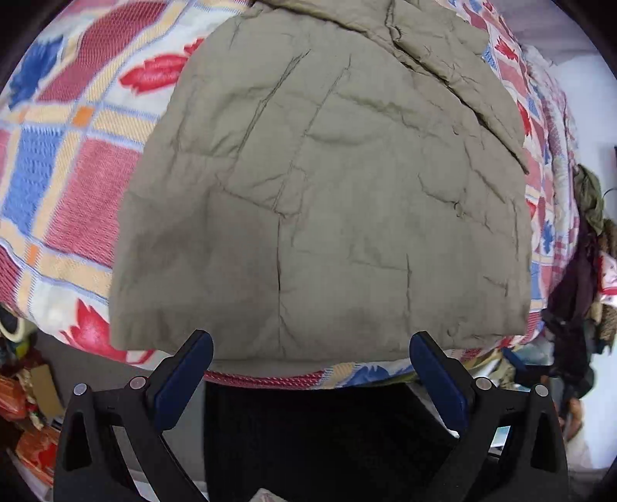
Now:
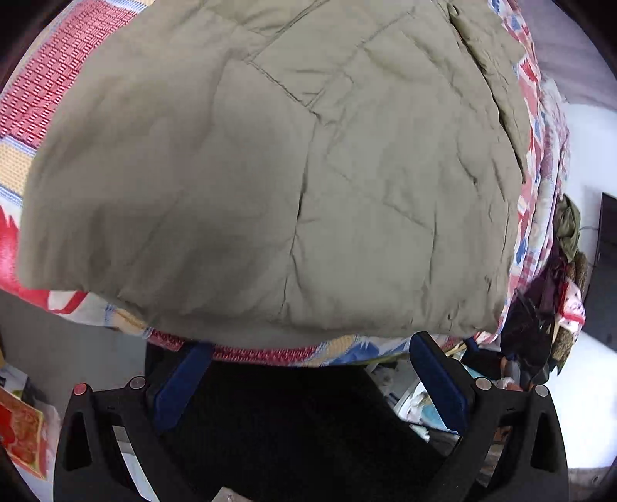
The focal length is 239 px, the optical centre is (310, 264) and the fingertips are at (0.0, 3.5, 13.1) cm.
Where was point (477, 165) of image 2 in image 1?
[450, 192]
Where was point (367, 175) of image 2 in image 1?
[330, 244]
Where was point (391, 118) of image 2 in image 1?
[344, 188]
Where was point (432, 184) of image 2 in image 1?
[399, 229]
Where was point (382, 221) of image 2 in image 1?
[349, 275]
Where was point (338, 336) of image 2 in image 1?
[335, 364]
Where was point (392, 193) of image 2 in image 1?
[356, 251]
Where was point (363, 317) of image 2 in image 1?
[346, 349]
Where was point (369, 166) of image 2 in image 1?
[331, 236]
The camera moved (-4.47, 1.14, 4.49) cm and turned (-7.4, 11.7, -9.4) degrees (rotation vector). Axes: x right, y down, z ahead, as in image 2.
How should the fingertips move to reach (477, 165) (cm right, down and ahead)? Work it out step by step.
In image 1: (450, 192)
Lens distortion: too large to triangulate
Depth by eye: about 16.9 cm
Right of the camera: about 15.6 cm
Down from the camera: about -9.3 cm
From the fingertips = (right, down, depth) - fingertips = (15.6, -9.3, 16.9) - (0.0, 3.5, 13.1) = (15.6, -12.8, 3.8) cm
Between the fingers? no
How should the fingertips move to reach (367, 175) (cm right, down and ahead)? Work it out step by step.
In image 1: (330, 244)
Lens distortion: small
With the camera's turn undone = (330, 244) rotated by (7.4, -11.7, 9.4) degrees = (287, 212)
Disparity in x = 287 - 367 = -80 px
Pixels from centre = 287 - 310 = -23 px
Depth = (focal length * move right - pixels from centre * move ahead) / disparity = (239 * (-4.47) - (-23) * 4.49) / (-80) = (-1068.33 - (-103.27)) / (-80) = -965.06 / (-80) = 12.1 cm
Right of the camera: about 3.1 cm
Down from the camera: about -4.9 cm
From the fingertips = (right, down, depth) - fingertips = (3.1, -4.9, 12.1) - (0.0, 3.5, 13.1) = (3.1, -8.4, -1.0) cm
Between the fingers? no
